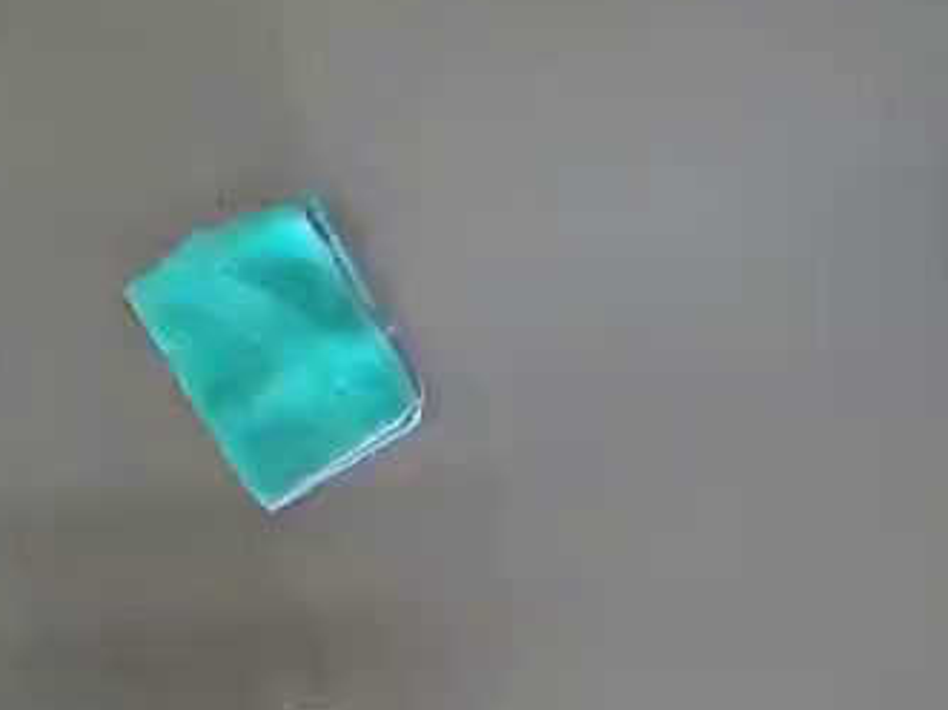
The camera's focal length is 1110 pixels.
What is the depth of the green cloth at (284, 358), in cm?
60.0
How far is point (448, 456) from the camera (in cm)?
62.1
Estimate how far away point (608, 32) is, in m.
0.60
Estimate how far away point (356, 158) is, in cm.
61.1
